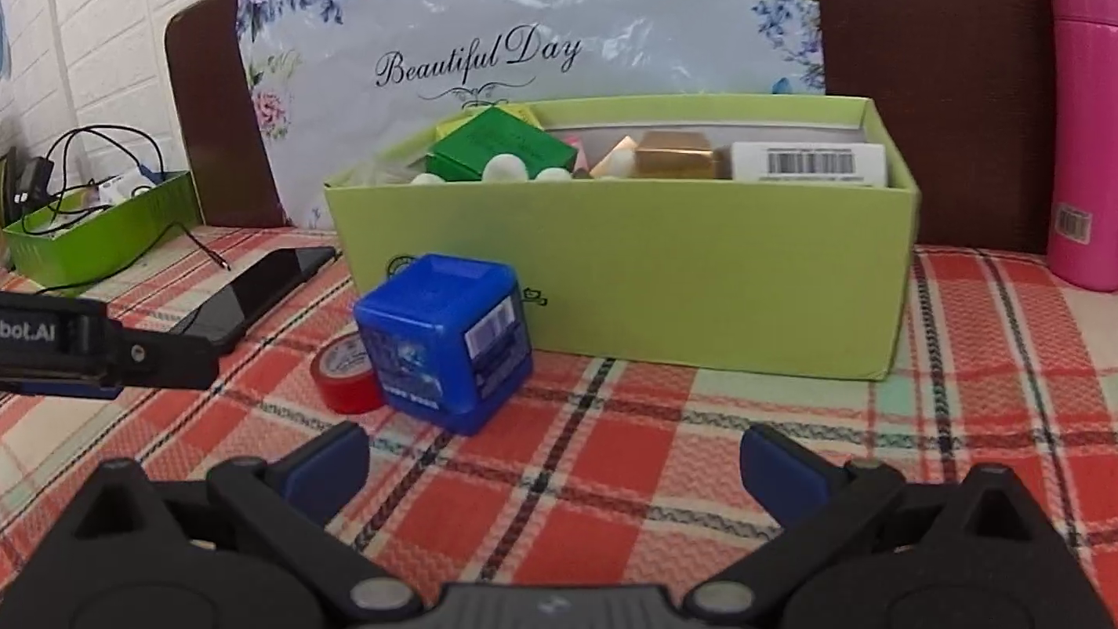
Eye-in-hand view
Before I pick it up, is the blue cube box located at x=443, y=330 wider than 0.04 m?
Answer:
Yes
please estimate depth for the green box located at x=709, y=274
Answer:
22.8 cm
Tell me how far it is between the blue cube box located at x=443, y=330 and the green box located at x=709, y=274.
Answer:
10.6 cm
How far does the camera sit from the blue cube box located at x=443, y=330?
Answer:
21.4 cm
